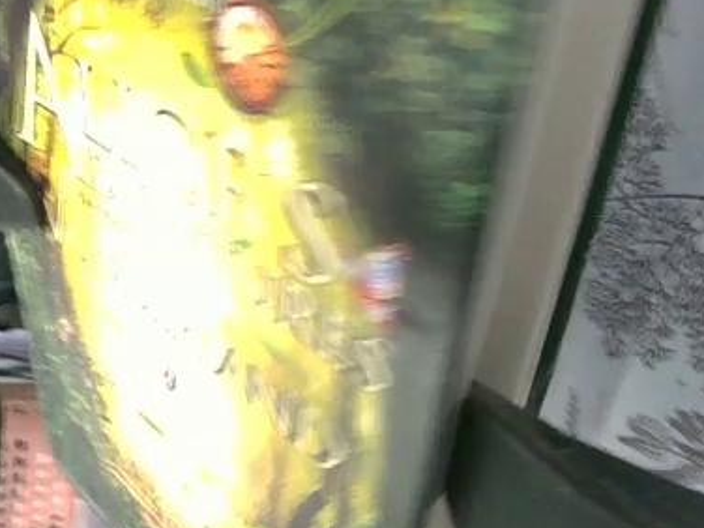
Work out whether the cover at [229, 206] or the surface at [17, 382] is the more distant one. Answer: surface at [17, 382]
how far away is the surface at [500, 216] from the camera in this shot
Report lengths in cm. Roughly is fine. Answer: 11
please estimate depth for the surface at [349, 427]
Report lengths in cm. Roughly is fine. Answer: 14
So which is further, the surface at [373, 242] or the surface at [618, 315]? Answer: surface at [618, 315]
Taking the surface at [678, 510] as the closer one, how much farther is the surface at [633, 418] (cm)? Roughly is fine. Answer: 13
Can you measure the cover at [229, 206] to the surface at [633, 418] (cm)? Roughly is fine. Answer: 13
